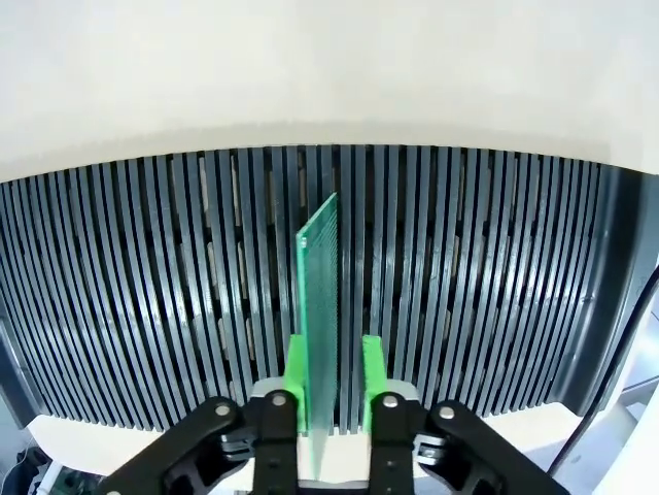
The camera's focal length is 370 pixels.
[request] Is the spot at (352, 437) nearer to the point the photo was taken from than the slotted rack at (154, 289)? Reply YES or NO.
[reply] NO
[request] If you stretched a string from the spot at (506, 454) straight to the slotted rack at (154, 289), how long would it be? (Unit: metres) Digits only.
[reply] 0.178
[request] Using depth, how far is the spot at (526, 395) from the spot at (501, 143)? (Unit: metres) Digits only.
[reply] 0.174
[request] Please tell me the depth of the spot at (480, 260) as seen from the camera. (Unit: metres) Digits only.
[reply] 0.192
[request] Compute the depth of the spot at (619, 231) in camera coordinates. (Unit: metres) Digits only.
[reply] 0.179
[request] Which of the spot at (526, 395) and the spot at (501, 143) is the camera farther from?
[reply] spot at (526, 395)
